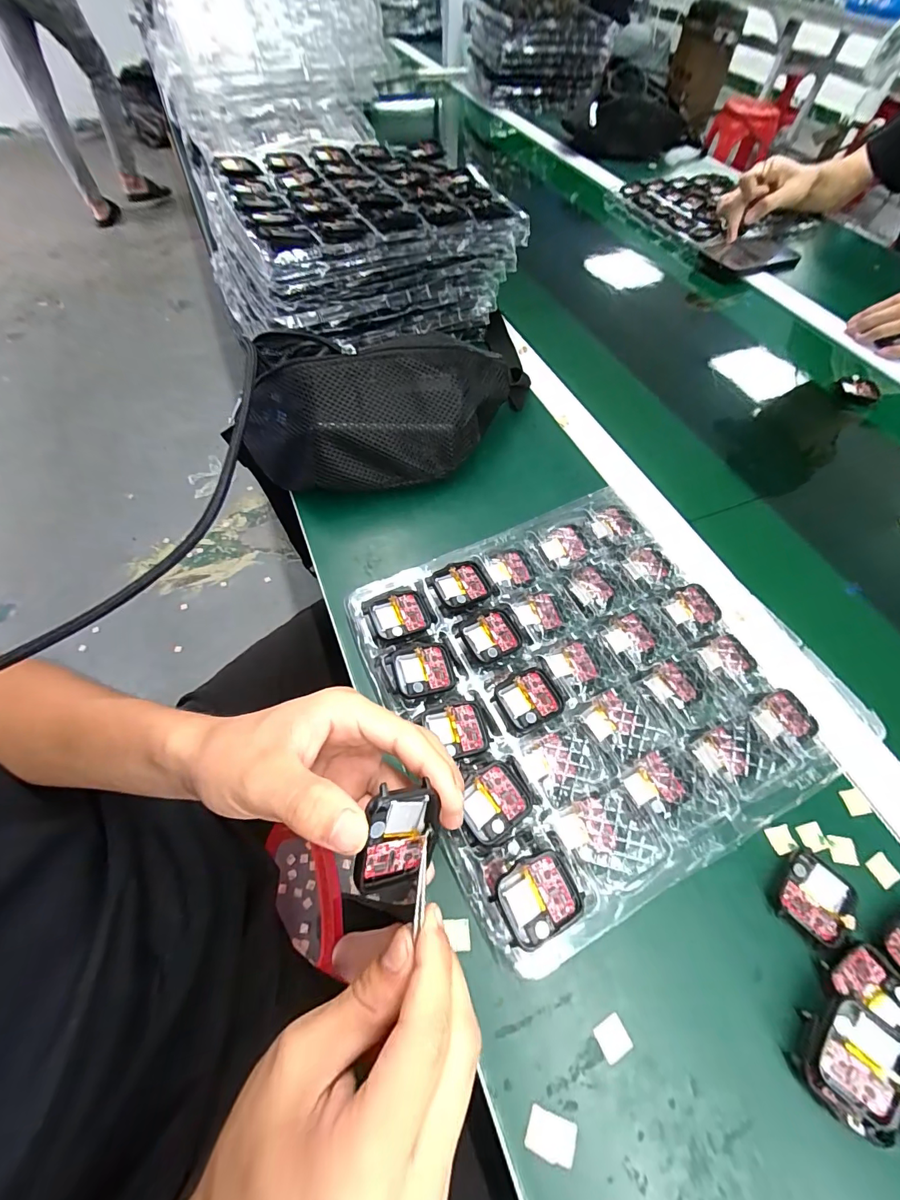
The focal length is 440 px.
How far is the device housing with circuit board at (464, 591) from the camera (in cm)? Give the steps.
Endpoints: (437, 597), (485, 575)
Actual span: about 4.3 cm
Apparent span = sqrt((485 - 437)^2 + (597 - 575)^2) = 53 px
Distance from the camera = focal length * actual span / apparent span = 440 * 4.3 / 53 = 35.7 cm
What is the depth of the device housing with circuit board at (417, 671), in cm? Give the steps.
Endpoints: (392, 679), (452, 664)
Actual span: about 4.5 cm
Apparent span = sqrt((452 - 392)^2 + (679 - 664)^2) = 62 px
Distance from the camera = focal length * actual span / apparent span = 440 * 4.5 / 62 = 31.9 cm
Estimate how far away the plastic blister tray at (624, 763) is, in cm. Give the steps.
Endpoints: (463, 548), (686, 879)
Actual span: about 30.2 cm
Apparent span = sqrt((686 - 463)^2 + (879 - 548)^2) = 399 px
Distance from the camera = focal length * actual span / apparent span = 440 * 30.2 / 399 = 33.3 cm
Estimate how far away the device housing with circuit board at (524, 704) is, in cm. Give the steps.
Endpoints: (502, 713), (554, 687)
Actual span: about 4.1 cm
Apparent span = sqrt((554 - 502)^2 + (713 - 687)^2) = 58 px
Distance from the camera = focal length * actual span / apparent span = 440 * 4.1 / 58 = 31.1 cm
